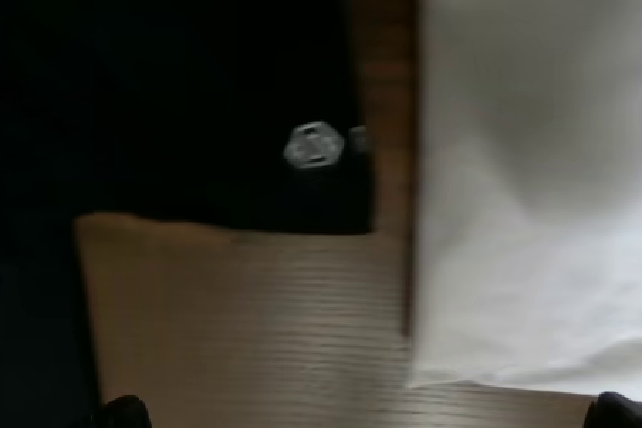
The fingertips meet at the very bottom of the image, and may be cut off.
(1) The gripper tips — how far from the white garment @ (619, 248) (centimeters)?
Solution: The gap is 14.0 cm.
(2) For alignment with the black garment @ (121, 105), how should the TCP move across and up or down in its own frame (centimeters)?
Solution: It's 8.7 cm to the left and 4.9 cm up in the gripper's frame.
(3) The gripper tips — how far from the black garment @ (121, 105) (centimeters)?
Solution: The gap is 13.9 cm.
